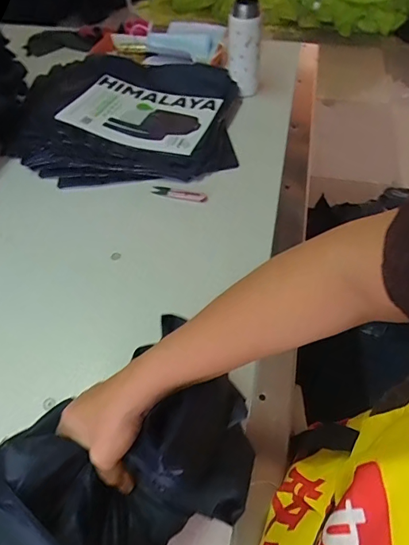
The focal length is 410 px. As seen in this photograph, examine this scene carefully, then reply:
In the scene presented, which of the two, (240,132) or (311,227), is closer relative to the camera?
(240,132)

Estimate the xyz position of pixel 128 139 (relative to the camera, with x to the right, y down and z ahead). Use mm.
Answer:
(-149, -262, 804)

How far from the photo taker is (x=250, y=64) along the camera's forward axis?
879 mm

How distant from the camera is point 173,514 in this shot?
36.9 centimetres

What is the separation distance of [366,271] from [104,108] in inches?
29.28

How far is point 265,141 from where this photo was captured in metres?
0.771

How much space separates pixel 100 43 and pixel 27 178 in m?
0.515

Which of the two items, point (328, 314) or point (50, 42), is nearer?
point (328, 314)

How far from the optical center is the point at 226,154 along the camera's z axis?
79.4 cm

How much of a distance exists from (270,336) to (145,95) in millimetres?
750

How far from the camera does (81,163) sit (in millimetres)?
766

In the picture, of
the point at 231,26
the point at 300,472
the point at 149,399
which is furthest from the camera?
the point at 231,26

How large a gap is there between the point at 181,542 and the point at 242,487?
12.4 centimetres

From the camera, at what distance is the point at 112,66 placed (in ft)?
3.123

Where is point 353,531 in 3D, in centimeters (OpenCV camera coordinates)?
(7.3, 12.6, 20.2)

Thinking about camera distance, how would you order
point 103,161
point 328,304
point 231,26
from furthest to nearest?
point 231,26
point 103,161
point 328,304

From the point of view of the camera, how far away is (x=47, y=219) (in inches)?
28.36

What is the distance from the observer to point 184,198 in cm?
72.9

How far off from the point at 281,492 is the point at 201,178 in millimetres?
537

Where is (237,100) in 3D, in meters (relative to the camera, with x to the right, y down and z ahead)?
(0.075, -0.389, 0.927)

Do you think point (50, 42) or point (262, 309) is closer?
point (262, 309)

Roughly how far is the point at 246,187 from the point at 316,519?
1.796 feet

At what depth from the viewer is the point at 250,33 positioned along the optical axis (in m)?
0.838
